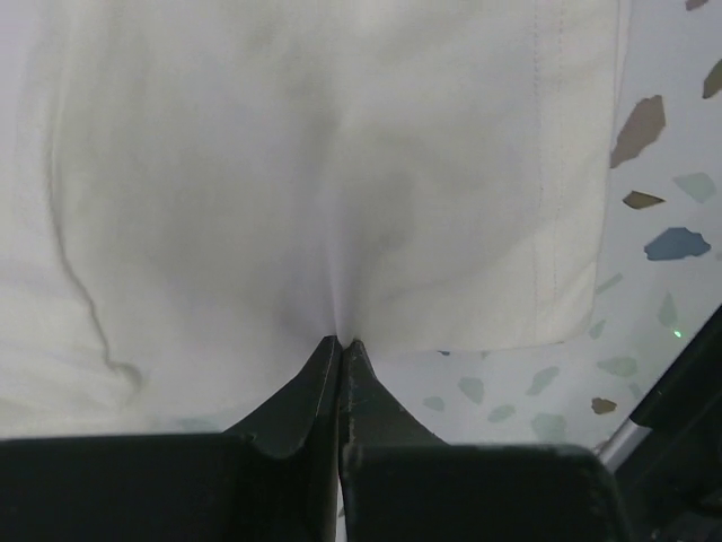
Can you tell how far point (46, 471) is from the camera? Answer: 0.03 m
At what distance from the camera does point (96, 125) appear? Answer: 0.12 m
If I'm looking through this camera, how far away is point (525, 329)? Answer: 0.16 m
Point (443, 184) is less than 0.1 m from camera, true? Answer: No
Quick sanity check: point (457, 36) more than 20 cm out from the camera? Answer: No
